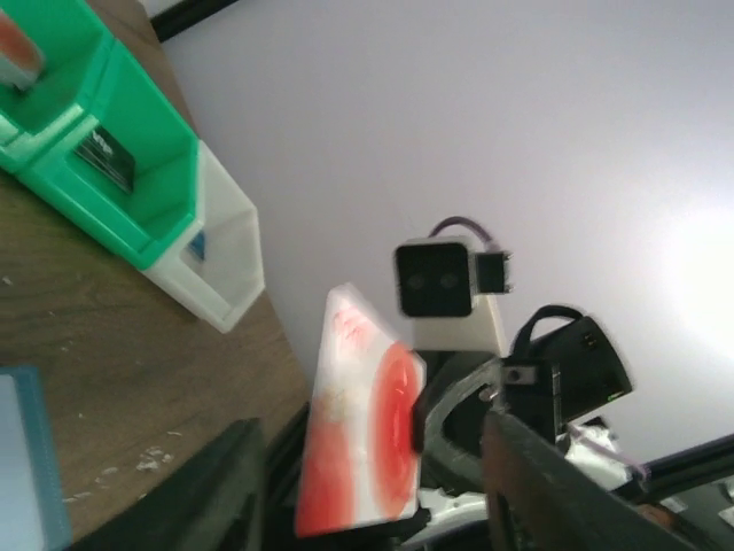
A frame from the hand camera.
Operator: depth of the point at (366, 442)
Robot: 13.5 centimeters
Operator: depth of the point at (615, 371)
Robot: 27.7 centimeters
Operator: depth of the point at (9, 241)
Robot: 31.4 centimeters
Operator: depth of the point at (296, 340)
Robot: 78.2 centimeters
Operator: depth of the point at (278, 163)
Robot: 77.8 centimeters
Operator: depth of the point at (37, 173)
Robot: 31.5 centimeters
